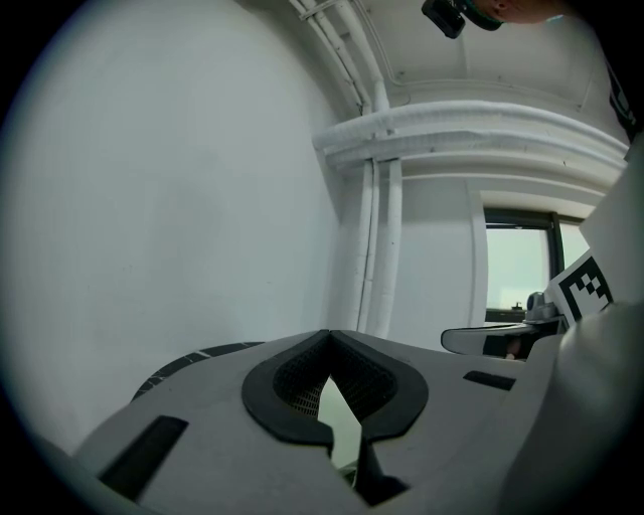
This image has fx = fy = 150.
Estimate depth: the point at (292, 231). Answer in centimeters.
80.3

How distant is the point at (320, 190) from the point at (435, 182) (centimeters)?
83.3

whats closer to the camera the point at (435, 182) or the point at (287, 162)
point at (287, 162)

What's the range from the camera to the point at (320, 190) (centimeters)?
98.8

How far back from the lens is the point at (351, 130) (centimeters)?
74.2

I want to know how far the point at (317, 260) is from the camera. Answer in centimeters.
101.4

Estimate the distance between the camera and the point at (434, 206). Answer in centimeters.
88.1

